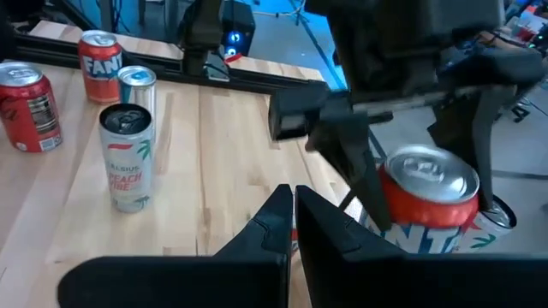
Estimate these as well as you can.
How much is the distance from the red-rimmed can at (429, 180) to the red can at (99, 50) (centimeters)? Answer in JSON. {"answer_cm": 52.4}
